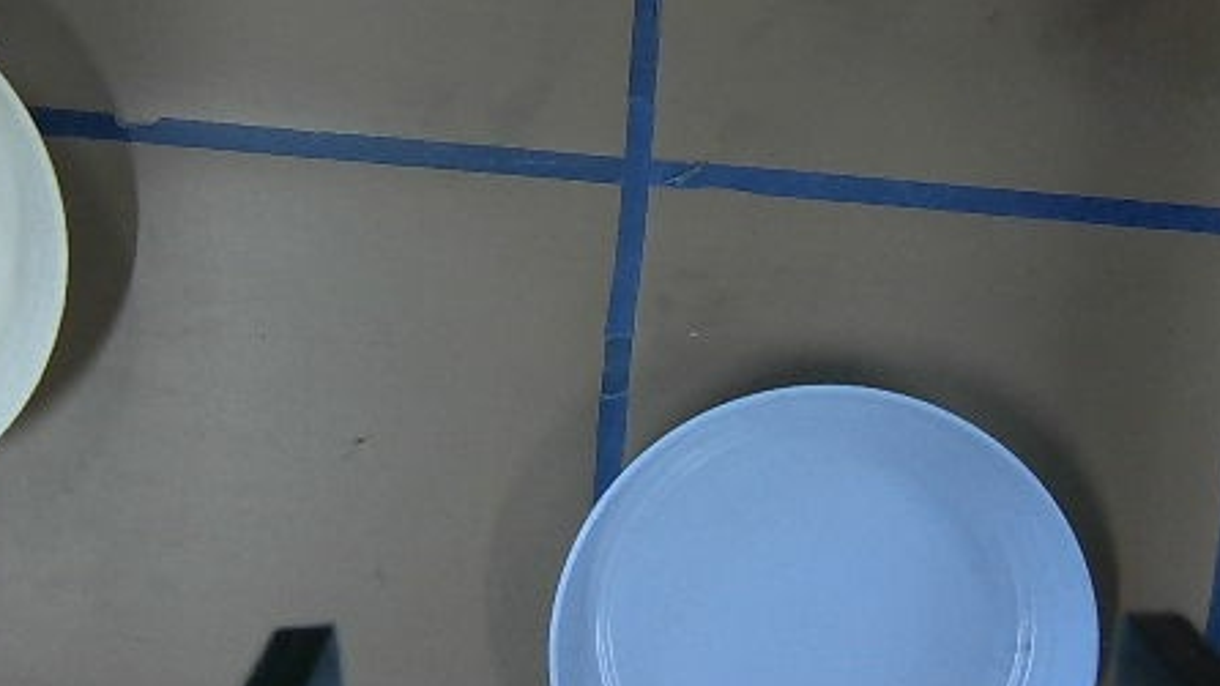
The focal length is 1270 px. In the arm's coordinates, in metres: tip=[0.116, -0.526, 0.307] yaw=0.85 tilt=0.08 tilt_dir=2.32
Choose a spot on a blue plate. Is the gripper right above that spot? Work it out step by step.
Blue plate: at (827, 621)
Where the gripper would land: (656, 315)
Error right in the picture ~ 0.063 m
Error up in the picture ~ -0.118 m
Picture right, in the arm's axes = (cos(yaw), sin(yaw)) = (cos(0.85), sin(0.85)) = (0.660, 0.751)
Picture up, in the arm's axes = (-sin(yaw), cos(yaw)) = (-0.751, 0.660)
Move = error right * picture right + error up * picture up = 0.063 * (0.660, 0.751) + (-0.118) * (-0.751, 0.660) = (0.130, -0.031) m
Goal = tip + move = (0.116, -0.526) + (0.130, -0.031) = (0.246, -0.557) m
Length of the move = sqrt(0.130**2 + (-0.031)**2) = 0.134 m
Lined up (within 0.02 m)? 0.134 >= 0.02, so no
